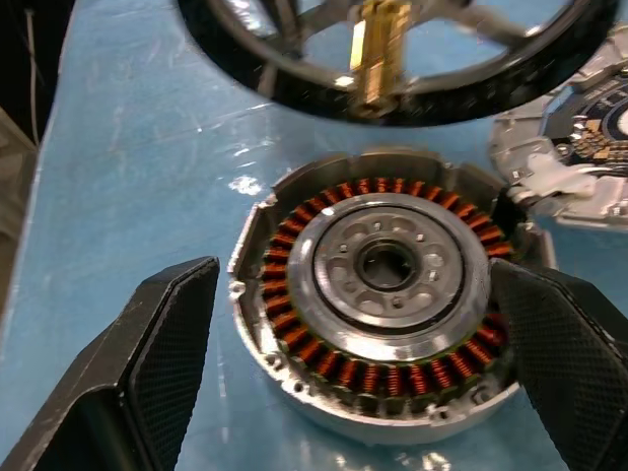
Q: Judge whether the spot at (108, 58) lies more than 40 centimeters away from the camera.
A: no
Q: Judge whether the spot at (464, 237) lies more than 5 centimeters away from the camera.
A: yes
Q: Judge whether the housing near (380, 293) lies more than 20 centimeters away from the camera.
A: no
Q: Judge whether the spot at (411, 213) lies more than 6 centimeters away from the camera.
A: yes
